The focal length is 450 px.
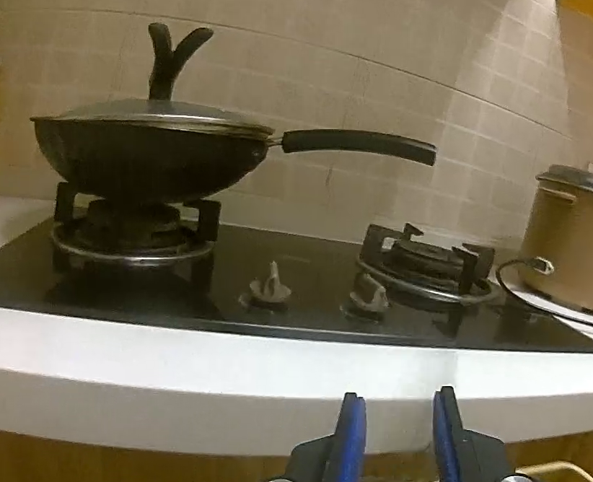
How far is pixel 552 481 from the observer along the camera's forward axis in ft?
0.52

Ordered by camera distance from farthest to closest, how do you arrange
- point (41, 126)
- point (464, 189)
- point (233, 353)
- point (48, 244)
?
1. point (464, 189)
2. point (48, 244)
3. point (41, 126)
4. point (233, 353)

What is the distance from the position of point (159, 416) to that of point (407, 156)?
36.3 cm

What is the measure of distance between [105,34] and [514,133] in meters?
0.88

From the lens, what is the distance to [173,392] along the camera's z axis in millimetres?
254

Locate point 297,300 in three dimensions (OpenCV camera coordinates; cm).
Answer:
(0.1, 5.8, 43.5)

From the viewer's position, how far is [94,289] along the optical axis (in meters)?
0.37

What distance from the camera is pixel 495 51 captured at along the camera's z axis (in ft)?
2.78

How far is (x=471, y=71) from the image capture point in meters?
0.85

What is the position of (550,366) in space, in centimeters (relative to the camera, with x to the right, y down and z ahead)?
(25.1, 12.4, 37.8)

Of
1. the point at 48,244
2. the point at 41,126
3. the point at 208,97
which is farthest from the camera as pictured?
the point at 208,97

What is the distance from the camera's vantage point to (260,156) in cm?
51.1

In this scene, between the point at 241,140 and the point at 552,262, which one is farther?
the point at 552,262

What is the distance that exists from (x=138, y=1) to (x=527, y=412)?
87.0 cm

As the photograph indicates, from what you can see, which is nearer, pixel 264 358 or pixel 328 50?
pixel 264 358

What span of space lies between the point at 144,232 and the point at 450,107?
0.67 meters

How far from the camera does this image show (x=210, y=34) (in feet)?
1.36

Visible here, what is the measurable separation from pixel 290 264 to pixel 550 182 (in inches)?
19.59

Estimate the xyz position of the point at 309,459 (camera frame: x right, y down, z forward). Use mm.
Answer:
(1, 48, 91)

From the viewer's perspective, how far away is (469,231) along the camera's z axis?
936 mm

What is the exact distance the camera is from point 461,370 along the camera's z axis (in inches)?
13.51

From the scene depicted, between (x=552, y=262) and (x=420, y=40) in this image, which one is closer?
(x=552, y=262)

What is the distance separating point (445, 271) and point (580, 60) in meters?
0.77
